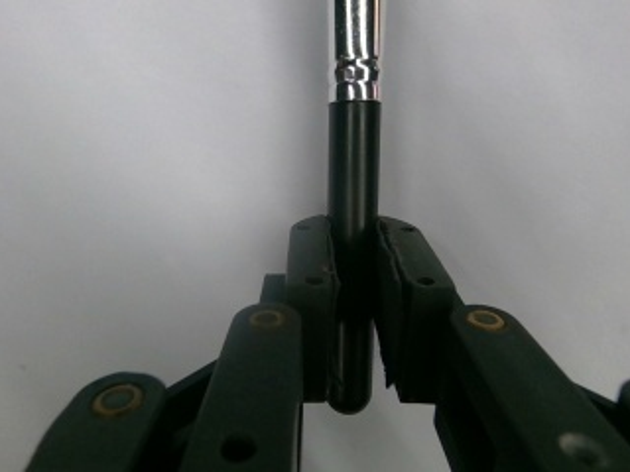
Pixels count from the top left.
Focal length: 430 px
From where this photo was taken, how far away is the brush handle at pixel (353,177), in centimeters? 8.4 cm
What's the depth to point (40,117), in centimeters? 11.3 cm
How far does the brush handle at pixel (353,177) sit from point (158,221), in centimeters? 6.1 cm
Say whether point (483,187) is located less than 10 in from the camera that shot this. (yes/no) Yes
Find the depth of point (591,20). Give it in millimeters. 120 mm
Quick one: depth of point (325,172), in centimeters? 12.0 cm
